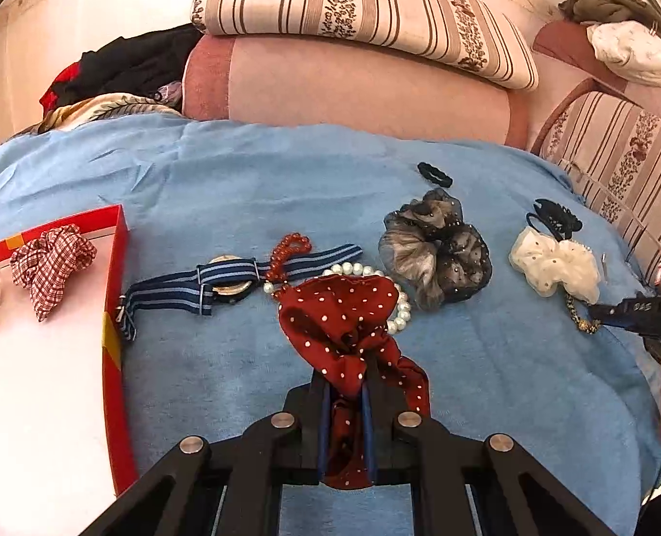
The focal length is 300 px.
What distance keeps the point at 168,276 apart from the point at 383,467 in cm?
19.3

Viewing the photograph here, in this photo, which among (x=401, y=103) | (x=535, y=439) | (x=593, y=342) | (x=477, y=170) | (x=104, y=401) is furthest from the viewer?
(x=401, y=103)

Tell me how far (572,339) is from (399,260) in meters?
0.209

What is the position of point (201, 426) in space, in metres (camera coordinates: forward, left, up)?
(0.136, 0.073, -0.086)

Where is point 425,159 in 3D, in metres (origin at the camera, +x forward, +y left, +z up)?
(0.453, -0.154, 0.183)

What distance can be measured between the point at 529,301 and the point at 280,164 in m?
0.321

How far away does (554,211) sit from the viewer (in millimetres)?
367

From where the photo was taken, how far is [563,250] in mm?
283

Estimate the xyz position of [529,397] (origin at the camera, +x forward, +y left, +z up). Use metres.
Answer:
(0.173, -0.151, -0.098)

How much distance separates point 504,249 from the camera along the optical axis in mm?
307

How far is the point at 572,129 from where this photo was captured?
0.507 m

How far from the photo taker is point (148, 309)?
183mm

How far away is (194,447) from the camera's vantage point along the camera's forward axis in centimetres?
6.3

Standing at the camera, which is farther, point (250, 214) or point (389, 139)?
point (389, 139)

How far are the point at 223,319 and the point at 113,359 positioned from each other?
81mm

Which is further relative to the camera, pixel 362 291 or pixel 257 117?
pixel 257 117

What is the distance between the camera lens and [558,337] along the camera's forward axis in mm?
223

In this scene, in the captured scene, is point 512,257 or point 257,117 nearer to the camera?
point 512,257

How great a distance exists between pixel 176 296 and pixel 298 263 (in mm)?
97

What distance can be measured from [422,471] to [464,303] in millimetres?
203

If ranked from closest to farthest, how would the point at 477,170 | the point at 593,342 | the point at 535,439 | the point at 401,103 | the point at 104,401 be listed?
the point at 104,401, the point at 535,439, the point at 593,342, the point at 477,170, the point at 401,103

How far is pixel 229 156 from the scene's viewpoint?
0.342 metres

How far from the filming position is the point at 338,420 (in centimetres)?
9.2
